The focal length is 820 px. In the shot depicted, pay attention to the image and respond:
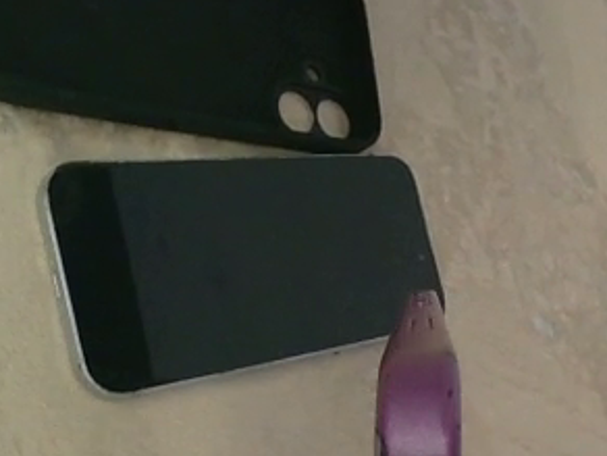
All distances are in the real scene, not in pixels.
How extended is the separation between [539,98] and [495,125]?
0.145 feet

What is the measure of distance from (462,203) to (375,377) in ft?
0.32

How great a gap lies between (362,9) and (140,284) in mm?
155

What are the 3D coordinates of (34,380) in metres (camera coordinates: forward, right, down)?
(0.234, -0.074, 0.043)

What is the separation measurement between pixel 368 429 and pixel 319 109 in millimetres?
124

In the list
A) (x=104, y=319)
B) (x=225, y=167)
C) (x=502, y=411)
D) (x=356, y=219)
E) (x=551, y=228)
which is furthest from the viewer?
(x=551, y=228)

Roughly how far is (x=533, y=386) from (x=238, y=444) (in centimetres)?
15.4

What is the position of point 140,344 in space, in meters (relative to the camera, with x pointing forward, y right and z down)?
(0.246, -0.047, 0.035)

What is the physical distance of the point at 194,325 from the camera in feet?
0.84

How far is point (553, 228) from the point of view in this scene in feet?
1.29

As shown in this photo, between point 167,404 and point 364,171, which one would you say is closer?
point 167,404

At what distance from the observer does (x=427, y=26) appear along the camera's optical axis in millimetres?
375

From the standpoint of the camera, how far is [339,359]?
0.30 m

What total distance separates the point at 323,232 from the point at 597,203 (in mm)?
195

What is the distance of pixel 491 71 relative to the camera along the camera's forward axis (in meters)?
0.40

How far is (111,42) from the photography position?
0.895 feet

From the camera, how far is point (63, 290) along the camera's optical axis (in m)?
0.24

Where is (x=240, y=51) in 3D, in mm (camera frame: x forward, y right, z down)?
(303, -21, -62)

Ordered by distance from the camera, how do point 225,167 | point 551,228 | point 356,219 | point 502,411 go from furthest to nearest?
point 551,228, point 502,411, point 356,219, point 225,167

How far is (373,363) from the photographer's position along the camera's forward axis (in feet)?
1.00

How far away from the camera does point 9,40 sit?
0.25 m

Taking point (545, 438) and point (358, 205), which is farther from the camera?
point (545, 438)
